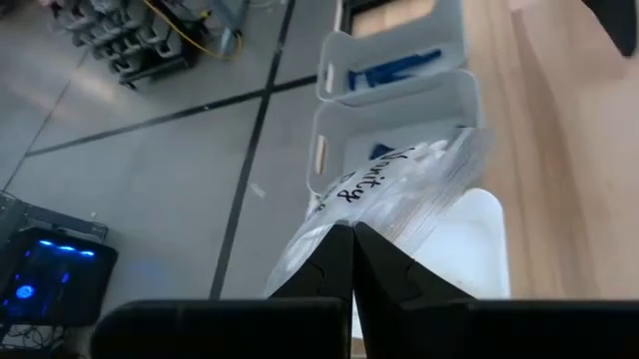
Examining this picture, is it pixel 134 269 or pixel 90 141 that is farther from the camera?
pixel 90 141

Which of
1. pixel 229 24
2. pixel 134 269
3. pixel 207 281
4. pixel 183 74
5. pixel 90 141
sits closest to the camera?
pixel 207 281

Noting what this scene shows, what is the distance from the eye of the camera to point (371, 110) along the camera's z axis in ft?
1.41

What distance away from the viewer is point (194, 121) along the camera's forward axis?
2298 mm

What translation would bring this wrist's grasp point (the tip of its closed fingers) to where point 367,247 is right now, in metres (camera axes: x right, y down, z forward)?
(0.002, -0.002, -0.026)

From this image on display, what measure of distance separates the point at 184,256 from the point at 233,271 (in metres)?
0.38

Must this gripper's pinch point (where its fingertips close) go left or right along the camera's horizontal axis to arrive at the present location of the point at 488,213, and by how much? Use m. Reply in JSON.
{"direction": "right", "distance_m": 0.143}

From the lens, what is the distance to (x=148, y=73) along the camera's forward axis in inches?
107.86

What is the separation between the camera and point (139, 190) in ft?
7.33

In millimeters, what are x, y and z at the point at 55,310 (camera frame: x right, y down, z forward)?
(-1442, 694, 1729)

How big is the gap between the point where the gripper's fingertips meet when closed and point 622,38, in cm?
19.1

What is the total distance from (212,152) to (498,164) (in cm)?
190.0

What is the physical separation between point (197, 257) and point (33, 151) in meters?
3.27

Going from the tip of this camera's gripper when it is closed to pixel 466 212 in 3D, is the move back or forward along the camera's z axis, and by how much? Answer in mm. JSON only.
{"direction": "forward", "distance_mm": 218}

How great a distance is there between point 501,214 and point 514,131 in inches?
6.16

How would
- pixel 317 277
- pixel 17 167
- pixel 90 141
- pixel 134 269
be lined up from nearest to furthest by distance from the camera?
pixel 317 277 → pixel 134 269 → pixel 90 141 → pixel 17 167

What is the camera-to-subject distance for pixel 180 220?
1891 mm

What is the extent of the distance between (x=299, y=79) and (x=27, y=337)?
6.996 feet

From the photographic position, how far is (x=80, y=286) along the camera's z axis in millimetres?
1839

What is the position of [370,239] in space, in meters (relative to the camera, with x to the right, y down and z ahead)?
(0.013, 0.016, 0.088)

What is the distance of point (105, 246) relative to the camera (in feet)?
6.56

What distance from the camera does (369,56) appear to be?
20.23 inches

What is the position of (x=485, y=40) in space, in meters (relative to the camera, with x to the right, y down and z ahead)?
(0.230, -0.200, 0.450)

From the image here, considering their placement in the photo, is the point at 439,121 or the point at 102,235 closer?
the point at 439,121

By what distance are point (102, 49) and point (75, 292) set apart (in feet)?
6.38

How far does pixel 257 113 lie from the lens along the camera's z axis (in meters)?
2.00

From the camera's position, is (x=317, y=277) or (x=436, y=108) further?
(x=436, y=108)
